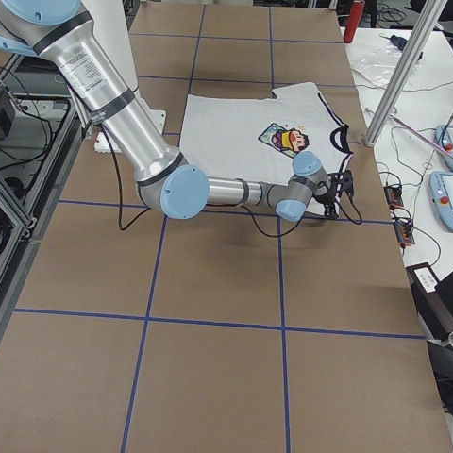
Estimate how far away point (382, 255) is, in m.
1.15
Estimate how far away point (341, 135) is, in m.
1.48
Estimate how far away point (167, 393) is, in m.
0.91
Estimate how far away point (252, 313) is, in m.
1.03
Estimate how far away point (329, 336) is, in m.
0.99
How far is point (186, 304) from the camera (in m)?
1.05
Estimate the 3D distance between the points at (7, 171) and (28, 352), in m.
1.76
